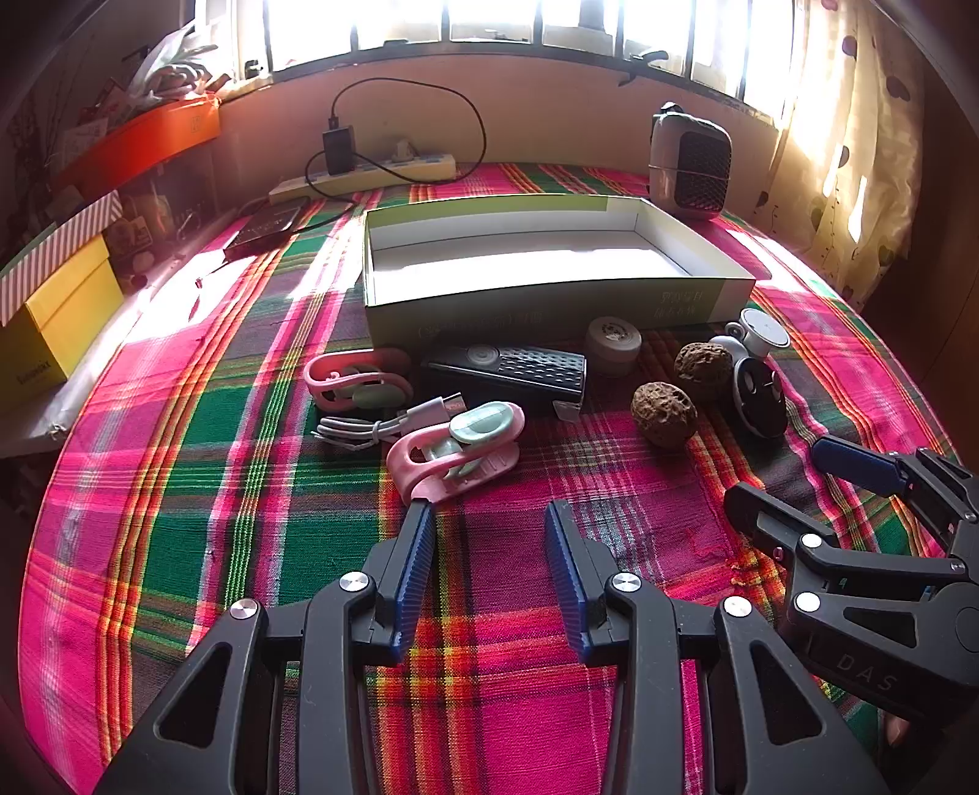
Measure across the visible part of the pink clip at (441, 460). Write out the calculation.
True size ≈ 4.6 cm
Edges: (392, 478), (520, 432)
Apparent size = sqrt((520 - 392)^2 + (478 - 432)^2) = 136 px
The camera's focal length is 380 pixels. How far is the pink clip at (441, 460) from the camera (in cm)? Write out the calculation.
Depth = focal length * true size / apparent size = 380 * 4.6 / 136 = 12.9 cm
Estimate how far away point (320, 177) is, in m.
0.398
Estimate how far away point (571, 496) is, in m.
0.134
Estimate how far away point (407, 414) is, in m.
0.143
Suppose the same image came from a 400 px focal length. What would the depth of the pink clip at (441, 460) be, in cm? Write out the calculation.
Depth = focal length * true size / apparent size = 400 * 4.6 / 136 = 13.5 cm
